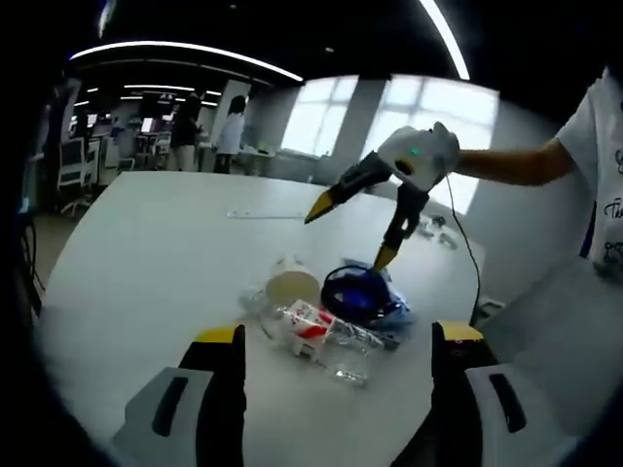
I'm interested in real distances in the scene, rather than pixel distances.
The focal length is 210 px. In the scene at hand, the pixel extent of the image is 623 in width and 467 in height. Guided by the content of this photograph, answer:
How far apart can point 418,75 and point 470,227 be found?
2.27m

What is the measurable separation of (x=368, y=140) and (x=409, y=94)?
3.178ft

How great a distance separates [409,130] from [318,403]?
31.5 centimetres

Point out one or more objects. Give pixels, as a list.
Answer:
- bench [145,253]

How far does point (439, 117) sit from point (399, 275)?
101.72 inches

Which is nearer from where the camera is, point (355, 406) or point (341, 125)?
point (355, 406)

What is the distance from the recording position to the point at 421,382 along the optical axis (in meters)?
0.21

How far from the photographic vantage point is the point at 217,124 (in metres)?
4.00

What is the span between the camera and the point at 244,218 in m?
0.52

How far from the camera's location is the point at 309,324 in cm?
19.5

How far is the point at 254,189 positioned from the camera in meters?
0.83

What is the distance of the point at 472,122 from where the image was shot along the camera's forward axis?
177.7 centimetres

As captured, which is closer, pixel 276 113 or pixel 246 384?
pixel 246 384

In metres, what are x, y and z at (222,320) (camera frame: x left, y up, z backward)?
(0.135, -0.101, -0.216)

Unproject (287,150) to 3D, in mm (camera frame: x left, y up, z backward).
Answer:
(917, 1853, -3964)

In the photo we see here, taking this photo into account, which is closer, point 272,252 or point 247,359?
point 247,359

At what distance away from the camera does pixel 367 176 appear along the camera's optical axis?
25.3 centimetres

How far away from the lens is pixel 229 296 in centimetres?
25.8
